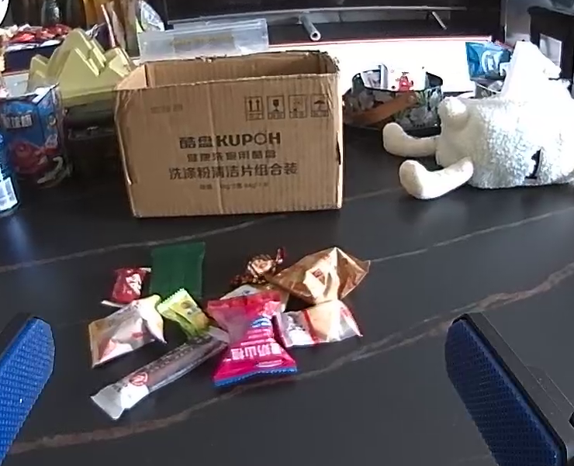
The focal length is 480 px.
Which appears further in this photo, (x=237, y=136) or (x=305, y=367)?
(x=237, y=136)

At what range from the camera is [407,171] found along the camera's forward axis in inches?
20.99

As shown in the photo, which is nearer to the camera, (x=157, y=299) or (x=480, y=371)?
(x=480, y=371)

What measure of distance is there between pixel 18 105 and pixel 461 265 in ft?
1.842

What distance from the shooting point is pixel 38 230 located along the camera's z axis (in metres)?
0.516

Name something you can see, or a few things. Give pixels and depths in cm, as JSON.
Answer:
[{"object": "dark marble-look table", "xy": [514, 306], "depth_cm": 38.0}, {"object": "white plush toy", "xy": [514, 143], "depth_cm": 51.7}, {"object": "open cardboard box", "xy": [235, 136], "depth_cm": 47.1}]

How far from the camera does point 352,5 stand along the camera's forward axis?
68.80 inches

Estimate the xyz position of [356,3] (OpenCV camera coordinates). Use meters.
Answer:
(0.293, -0.908, 1.745)

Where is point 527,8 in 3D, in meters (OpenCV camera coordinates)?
(1.182, -1.024, 1.899)

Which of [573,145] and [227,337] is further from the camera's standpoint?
[573,145]

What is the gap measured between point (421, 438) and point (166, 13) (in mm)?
1817

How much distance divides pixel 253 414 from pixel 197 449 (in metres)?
0.046

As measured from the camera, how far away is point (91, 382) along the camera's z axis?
330 mm

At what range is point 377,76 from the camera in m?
0.735

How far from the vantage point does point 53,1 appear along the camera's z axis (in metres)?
1.661

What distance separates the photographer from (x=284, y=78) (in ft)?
1.447

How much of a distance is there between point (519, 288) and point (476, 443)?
0.174m

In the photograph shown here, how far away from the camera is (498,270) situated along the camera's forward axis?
425 millimetres
